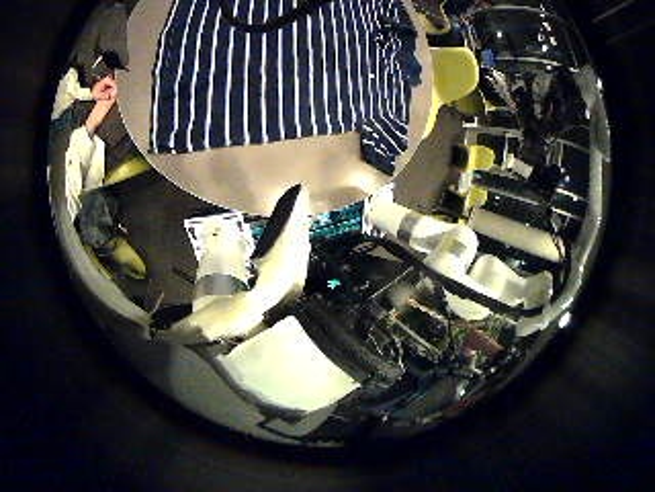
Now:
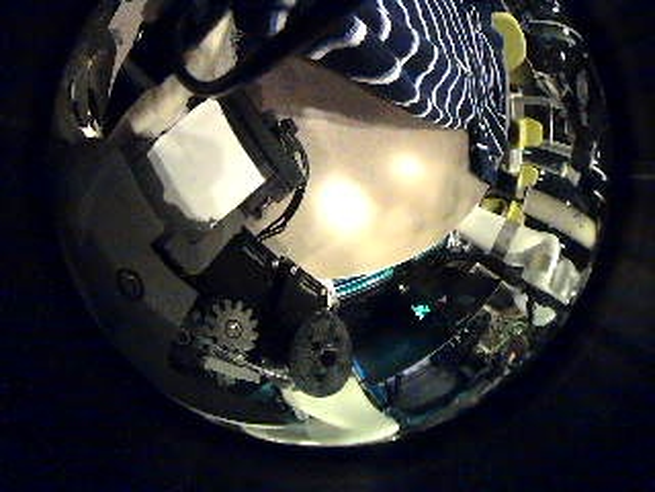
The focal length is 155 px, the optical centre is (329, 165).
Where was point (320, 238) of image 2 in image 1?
[234, 174]
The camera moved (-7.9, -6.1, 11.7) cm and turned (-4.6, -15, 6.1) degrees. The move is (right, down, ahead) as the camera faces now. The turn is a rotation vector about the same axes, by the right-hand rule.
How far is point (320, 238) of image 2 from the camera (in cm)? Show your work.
Match in image 1: (234, 174)
Lens distortion: too large to triangulate
Estimated depth ≈ 13.8 cm
